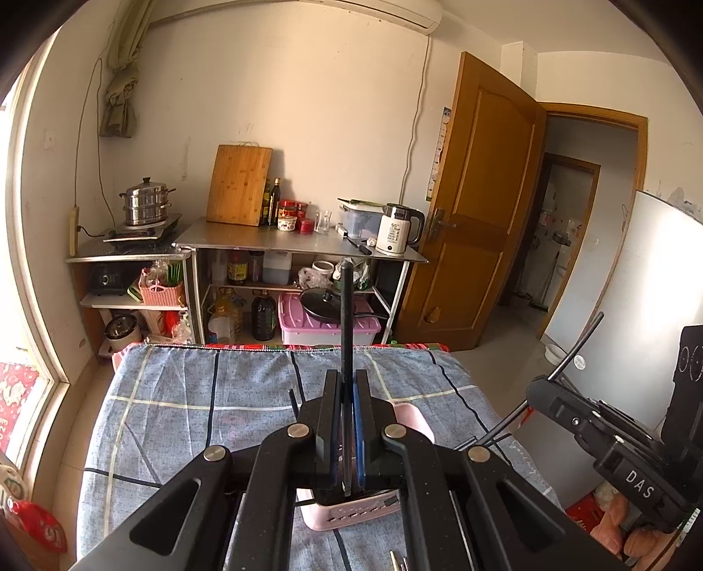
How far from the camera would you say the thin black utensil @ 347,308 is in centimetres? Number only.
11.1

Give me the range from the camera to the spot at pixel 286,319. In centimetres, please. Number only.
137.2

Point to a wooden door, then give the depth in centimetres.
479,198, 132.4 centimetres

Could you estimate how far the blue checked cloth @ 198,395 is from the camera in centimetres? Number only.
40.8

